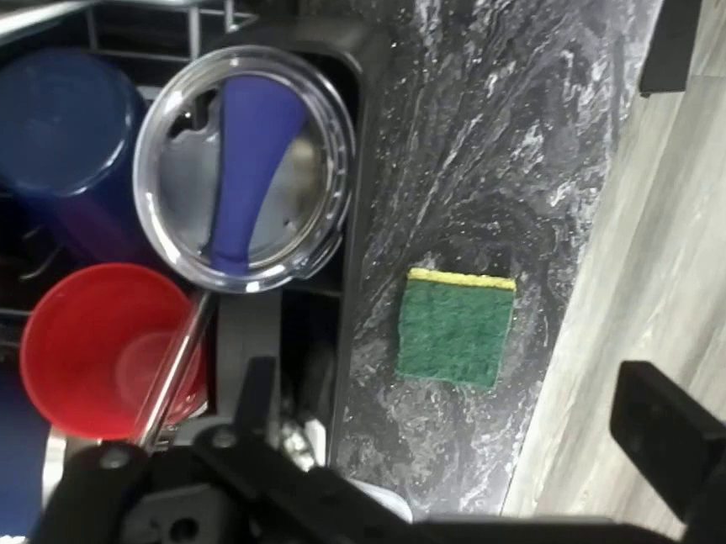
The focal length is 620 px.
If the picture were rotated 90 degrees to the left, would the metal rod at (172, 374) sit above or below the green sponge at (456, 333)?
Below

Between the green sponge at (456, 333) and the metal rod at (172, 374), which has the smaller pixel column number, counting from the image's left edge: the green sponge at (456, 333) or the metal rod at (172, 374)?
The metal rod

